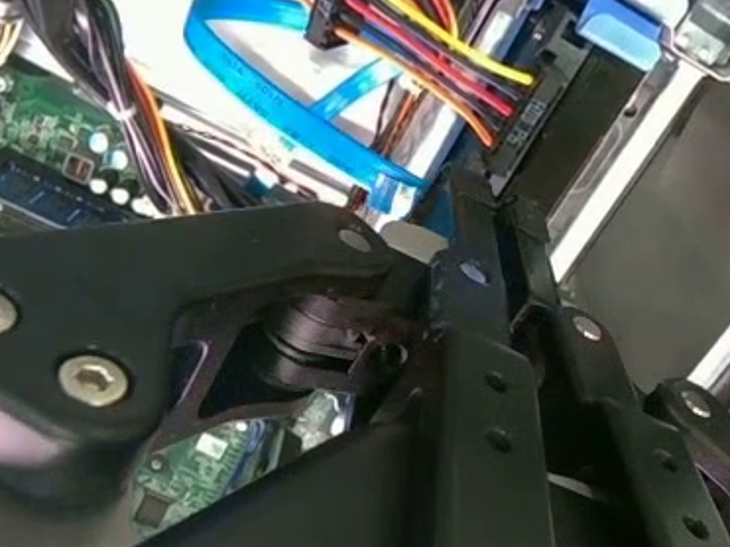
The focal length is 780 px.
<question>Which one is more distant from the lens: the surface at <514, 406> or the surface at <79, 195>?</question>
<answer>The surface at <79, 195>.</answer>
<question>Is it more than 16 cm from the camera to the surface at <441, 506>?</question>
<answer>No.</answer>
<question>i need the depth for the surface at <284, 199>
Measure in centimetres.</question>
<answer>27.9 cm.</answer>
<question>which one is more distant the surface at <105, 465> or the surface at <585, 69></question>
<answer>The surface at <585, 69>.</answer>
<question>In this picture, how far from the camera is the surface at <30, 246>, in centimetres?</question>
<answer>8.2 cm.</answer>
